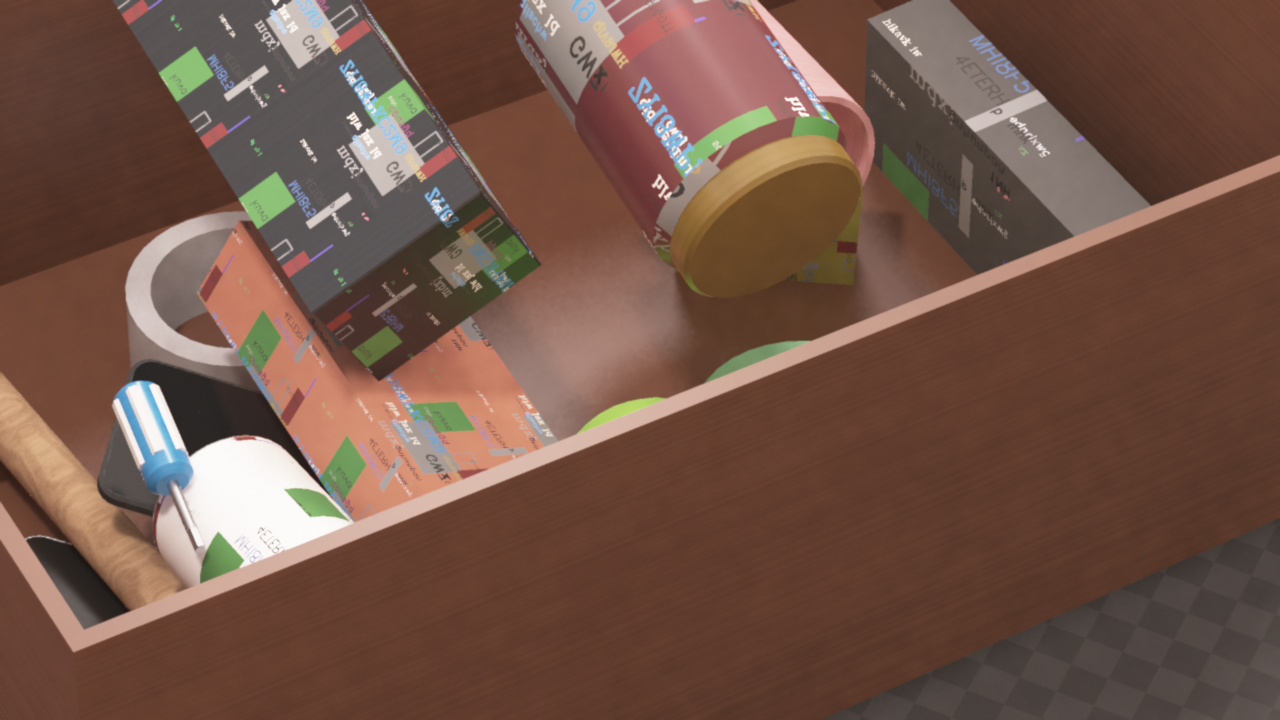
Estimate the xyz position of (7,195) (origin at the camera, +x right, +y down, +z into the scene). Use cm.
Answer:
(-28.0, -7.3, 181.9)

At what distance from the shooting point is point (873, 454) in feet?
5.221

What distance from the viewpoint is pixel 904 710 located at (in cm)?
169.8

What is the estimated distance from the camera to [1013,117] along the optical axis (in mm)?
1833

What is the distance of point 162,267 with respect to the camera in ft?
5.914

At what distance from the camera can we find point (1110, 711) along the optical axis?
170.2 cm

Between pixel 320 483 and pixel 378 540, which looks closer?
pixel 378 540

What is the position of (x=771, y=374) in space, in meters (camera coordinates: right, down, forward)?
(0.049, 0.005, 1.523)

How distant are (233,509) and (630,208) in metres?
0.197

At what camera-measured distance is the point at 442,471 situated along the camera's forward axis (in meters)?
1.635

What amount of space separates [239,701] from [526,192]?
48.3 centimetres

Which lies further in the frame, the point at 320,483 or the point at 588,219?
the point at 588,219

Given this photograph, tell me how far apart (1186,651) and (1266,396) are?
11.2 cm

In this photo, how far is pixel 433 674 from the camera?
1.532 meters

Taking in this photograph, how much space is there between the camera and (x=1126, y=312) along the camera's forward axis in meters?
1.621

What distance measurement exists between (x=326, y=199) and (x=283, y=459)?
0.353 feet

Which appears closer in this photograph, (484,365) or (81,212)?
(484,365)
